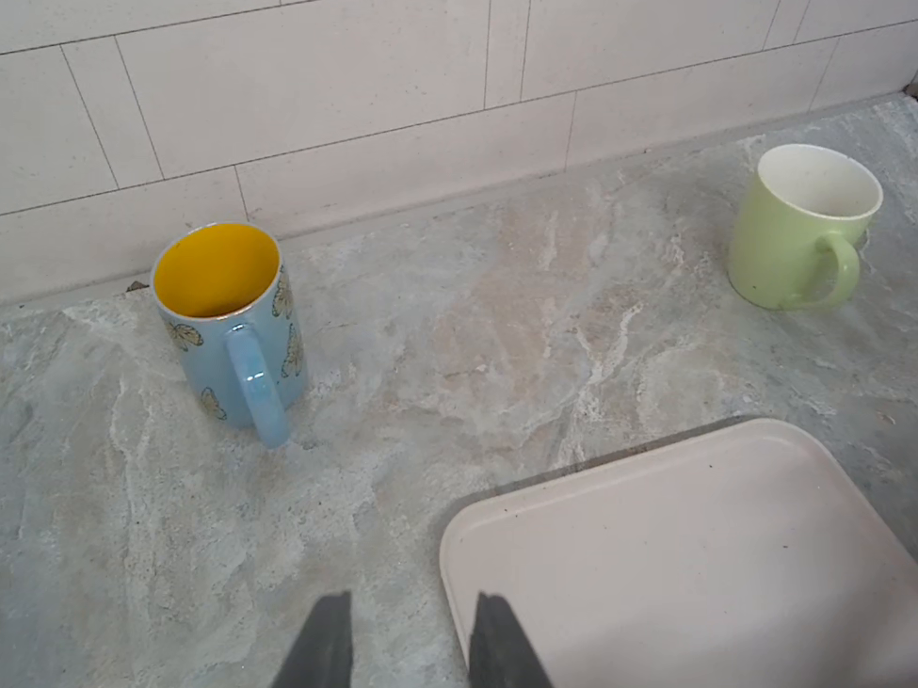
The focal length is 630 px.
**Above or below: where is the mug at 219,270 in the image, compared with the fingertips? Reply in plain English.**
In the image, the mug at 219,270 is above the fingertips.

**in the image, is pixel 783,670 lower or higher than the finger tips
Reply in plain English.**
In the image, pixel 783,670 appears lower than the finger tips.

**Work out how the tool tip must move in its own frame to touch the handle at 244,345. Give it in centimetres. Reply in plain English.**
Measured from the fingertips in the gripper frame, the handle at 244,345 lies 9.2 centimetres to the left, 12.3 centimetres down and 25.5 centimetres forward.

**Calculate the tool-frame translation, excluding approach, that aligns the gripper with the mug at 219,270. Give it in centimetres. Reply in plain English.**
Aligning the claw with the mug at 219,270 in the gripper frame takes 12.5 centimetres to the left and 11.5 centimetres down.

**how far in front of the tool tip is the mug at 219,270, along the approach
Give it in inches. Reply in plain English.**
Counting only the direction the gripper points, the mug at 219,270 is ahead of the jaw tips by 13.1 inches.

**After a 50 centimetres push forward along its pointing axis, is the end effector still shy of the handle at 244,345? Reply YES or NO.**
NO

